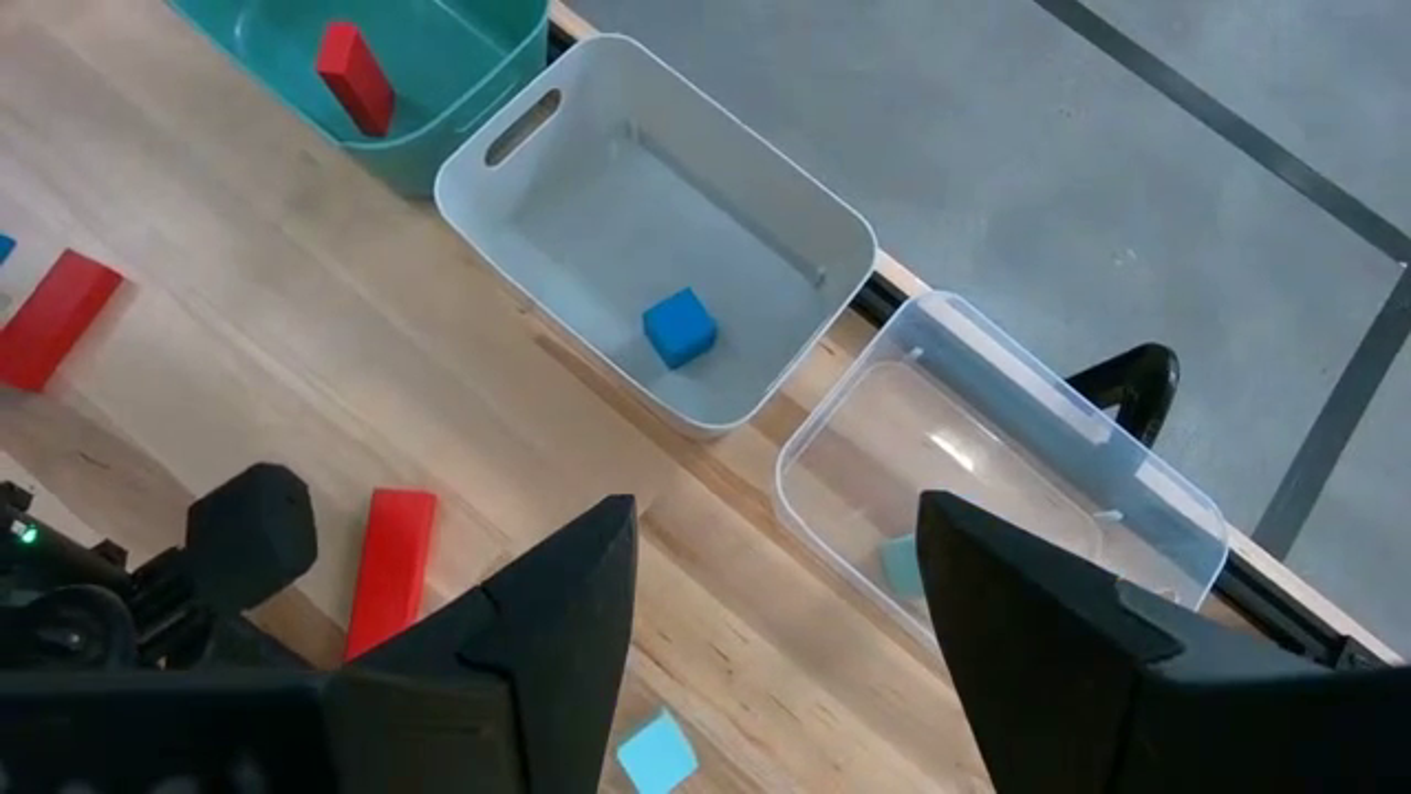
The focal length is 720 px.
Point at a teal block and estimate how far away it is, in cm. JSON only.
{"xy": [898, 550], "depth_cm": 40.9}
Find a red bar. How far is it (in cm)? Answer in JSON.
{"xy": [404, 508], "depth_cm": 37.4}
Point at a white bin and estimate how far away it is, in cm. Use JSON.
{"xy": [614, 190], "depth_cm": 44.9}
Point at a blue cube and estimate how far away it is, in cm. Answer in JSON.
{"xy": [677, 323], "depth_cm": 39.6}
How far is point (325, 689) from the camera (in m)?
0.037
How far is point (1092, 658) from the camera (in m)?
0.064
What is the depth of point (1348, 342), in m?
1.470
